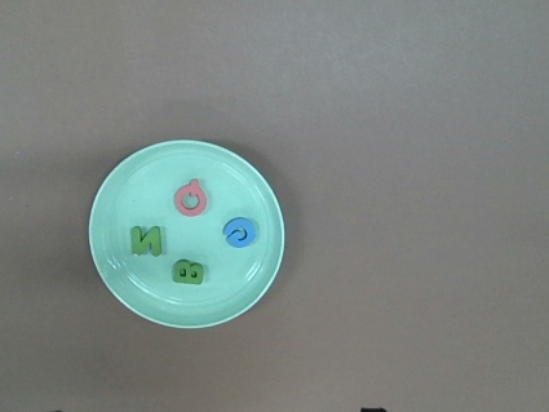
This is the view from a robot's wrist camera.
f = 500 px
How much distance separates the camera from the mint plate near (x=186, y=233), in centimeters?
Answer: 52.3 centimeters
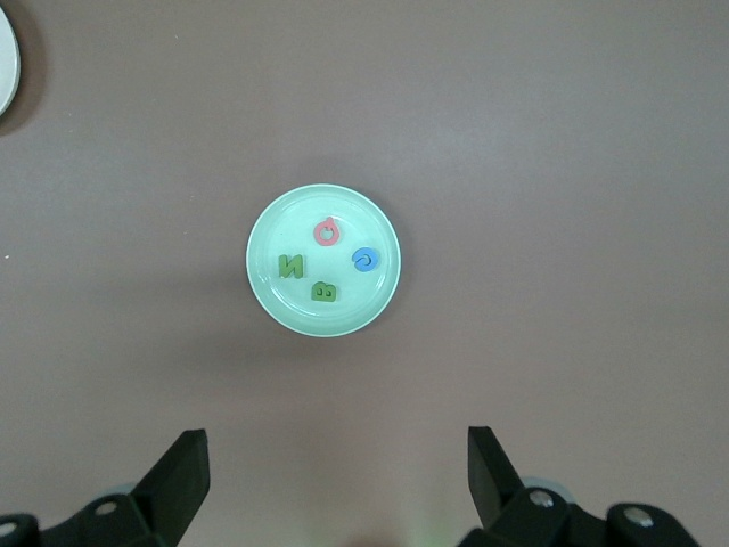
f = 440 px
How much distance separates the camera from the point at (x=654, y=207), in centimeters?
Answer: 57.3 centimeters
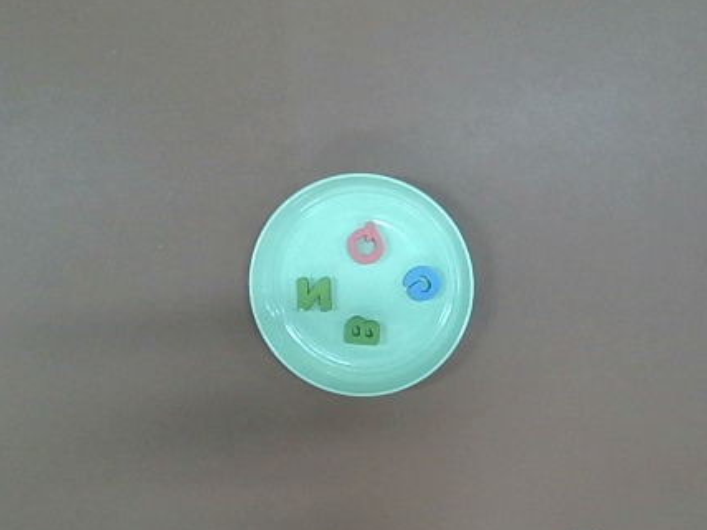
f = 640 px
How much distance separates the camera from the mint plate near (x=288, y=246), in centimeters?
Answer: 58.8 centimeters
